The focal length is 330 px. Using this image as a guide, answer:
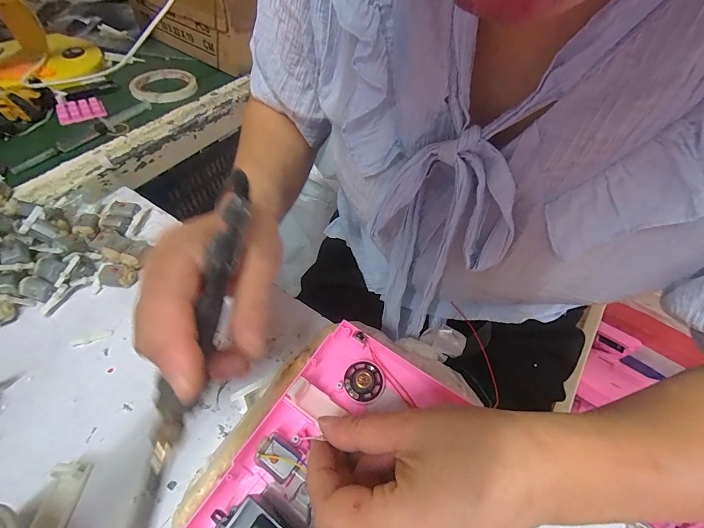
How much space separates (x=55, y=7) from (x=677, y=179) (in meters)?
0.95

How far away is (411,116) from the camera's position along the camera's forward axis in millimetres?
216

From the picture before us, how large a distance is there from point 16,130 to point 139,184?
187 millimetres

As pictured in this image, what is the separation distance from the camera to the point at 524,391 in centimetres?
35.3

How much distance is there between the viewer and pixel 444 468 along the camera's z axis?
14.4cm

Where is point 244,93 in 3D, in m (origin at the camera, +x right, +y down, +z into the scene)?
(-0.176, -0.279, 0.533)

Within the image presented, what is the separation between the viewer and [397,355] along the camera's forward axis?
0.25 m

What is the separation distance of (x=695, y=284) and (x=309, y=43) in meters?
0.30

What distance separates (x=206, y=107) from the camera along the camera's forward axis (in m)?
0.49

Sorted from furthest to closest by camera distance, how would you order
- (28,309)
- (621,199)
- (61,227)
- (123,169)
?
(123,169), (61,227), (28,309), (621,199)

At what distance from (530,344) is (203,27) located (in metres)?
0.69

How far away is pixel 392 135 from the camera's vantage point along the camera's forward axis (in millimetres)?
230

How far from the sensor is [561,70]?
0.16m

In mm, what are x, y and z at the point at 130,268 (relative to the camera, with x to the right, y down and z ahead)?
(-214, 4, 316)

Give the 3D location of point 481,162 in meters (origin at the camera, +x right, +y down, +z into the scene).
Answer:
(0.079, -0.063, 0.199)

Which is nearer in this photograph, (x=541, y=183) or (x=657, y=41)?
(x=657, y=41)

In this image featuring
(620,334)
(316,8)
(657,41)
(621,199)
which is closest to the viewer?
(657,41)

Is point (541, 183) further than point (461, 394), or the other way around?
point (461, 394)

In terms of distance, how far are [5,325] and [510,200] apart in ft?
1.38

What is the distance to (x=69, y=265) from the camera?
30.0 centimetres

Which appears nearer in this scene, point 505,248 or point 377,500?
point 377,500

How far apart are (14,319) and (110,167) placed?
0.674ft

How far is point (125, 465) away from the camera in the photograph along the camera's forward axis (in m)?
0.23
